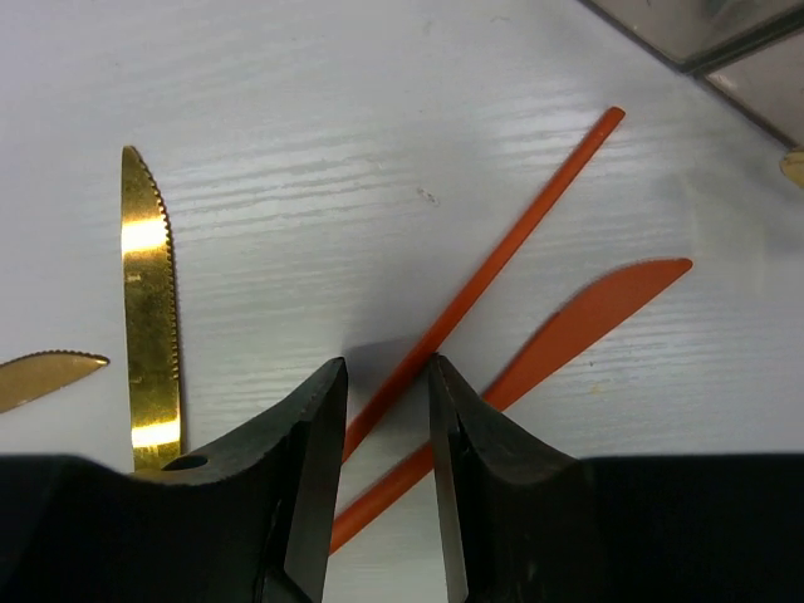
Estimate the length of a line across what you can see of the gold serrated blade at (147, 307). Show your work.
Real span ≈ 1.7 cm
Edge pixels: (125, 309), (177, 306)
Span in the image = √((177 − 125)² + (309 − 306)²) = 52 px
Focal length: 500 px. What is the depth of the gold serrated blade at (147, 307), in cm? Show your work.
Depth = focal length × real span ÷ span in the image = 500 × 1.7 ÷ 52 = 16.3 cm
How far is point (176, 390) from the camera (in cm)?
15.7
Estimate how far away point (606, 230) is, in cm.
13.7
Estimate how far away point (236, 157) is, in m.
0.141
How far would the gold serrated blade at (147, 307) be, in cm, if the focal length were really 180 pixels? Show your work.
Depth = focal length × real span ÷ span in the image = 180 × 1.7 ÷ 52 = 5.9 cm
